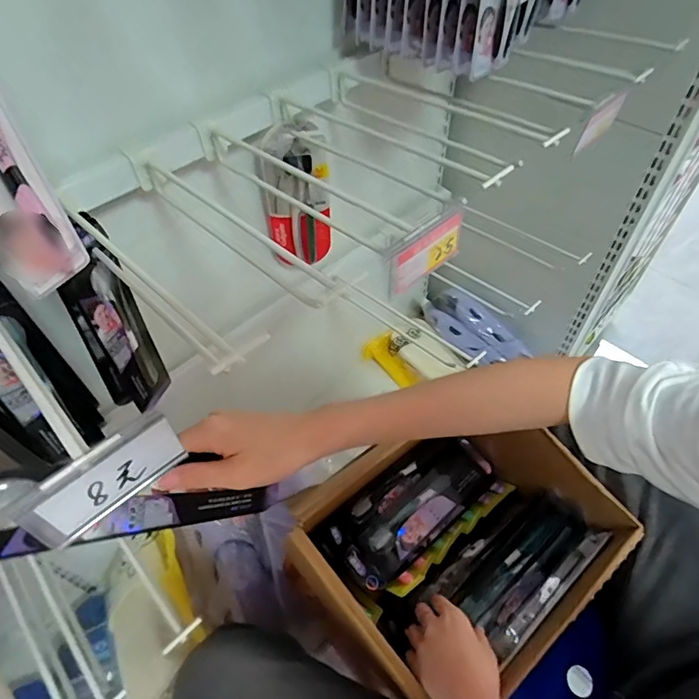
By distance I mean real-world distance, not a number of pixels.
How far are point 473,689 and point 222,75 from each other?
626mm

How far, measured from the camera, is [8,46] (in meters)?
0.408

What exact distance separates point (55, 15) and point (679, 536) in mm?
775

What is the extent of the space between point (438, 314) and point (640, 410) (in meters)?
0.851

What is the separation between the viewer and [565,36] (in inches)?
27.48

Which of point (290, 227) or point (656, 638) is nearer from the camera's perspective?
point (656, 638)

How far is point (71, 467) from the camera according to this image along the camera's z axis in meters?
0.236

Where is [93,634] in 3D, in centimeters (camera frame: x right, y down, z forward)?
(-39.8, 44.3, 76.7)

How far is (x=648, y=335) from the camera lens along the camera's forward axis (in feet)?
5.264

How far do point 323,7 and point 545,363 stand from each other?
0.455 m

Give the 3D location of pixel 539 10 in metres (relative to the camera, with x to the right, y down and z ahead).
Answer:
(0.238, -0.424, 0.610)

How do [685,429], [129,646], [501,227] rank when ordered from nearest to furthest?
1. [685,429]
2. [129,646]
3. [501,227]

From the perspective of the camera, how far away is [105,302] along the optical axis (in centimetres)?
46.9

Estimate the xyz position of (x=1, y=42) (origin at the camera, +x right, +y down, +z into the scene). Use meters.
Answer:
(-0.285, -0.252, 0.403)

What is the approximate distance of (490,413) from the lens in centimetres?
37.4

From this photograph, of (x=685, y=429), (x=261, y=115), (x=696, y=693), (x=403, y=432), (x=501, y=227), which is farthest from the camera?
(x=501, y=227)

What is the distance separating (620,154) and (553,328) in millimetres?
396

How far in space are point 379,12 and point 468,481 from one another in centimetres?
58.5

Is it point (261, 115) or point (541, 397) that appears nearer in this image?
point (541, 397)

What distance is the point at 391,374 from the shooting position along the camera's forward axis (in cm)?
115.3

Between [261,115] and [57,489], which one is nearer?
[57,489]

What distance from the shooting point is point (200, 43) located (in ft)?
1.614

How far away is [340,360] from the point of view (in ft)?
3.853
